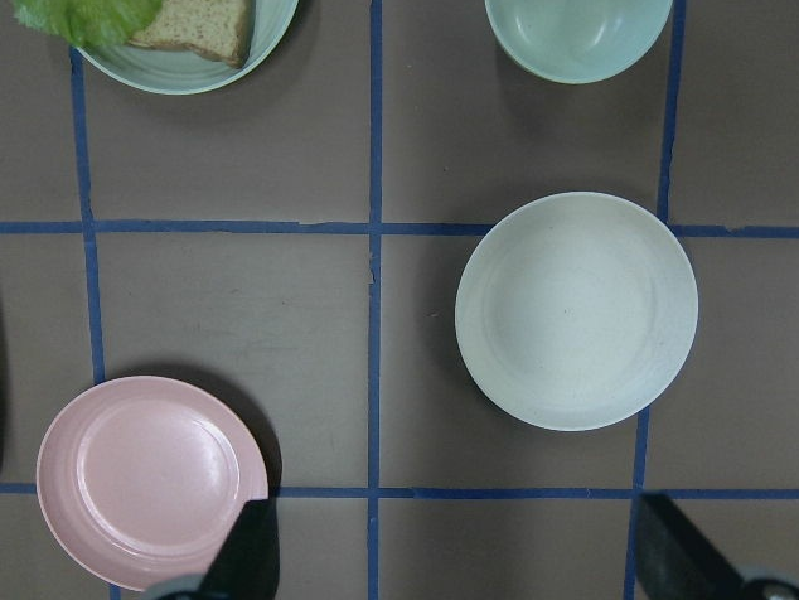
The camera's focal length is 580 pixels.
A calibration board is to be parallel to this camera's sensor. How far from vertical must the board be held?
80°
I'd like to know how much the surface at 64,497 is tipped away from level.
30°
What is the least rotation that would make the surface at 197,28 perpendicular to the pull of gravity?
1°
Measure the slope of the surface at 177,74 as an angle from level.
17°
